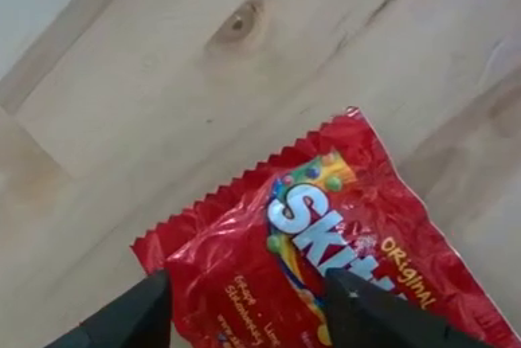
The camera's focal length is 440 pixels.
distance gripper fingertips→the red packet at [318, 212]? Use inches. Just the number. 1.0
